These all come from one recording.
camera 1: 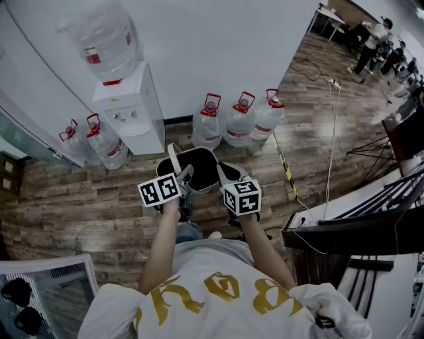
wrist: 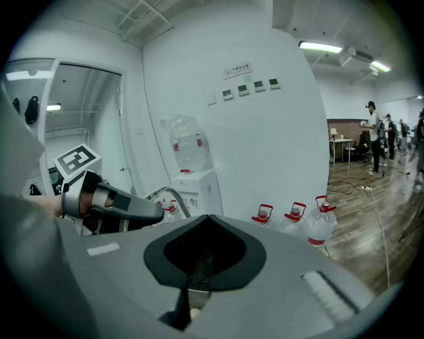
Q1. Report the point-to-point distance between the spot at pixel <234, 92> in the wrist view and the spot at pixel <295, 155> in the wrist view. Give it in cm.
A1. 69.1 centimeters

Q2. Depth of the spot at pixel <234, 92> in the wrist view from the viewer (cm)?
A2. 66.5 centimeters

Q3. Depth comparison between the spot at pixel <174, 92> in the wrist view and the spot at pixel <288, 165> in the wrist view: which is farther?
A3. the spot at pixel <174, 92> in the wrist view

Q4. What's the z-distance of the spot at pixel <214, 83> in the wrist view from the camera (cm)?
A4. 69.0 centimeters

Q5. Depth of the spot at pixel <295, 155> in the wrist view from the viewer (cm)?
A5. 64.1 centimeters

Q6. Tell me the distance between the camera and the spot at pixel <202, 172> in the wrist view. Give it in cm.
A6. 78.7 centimeters

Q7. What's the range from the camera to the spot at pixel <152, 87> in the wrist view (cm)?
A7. 89.6 centimeters

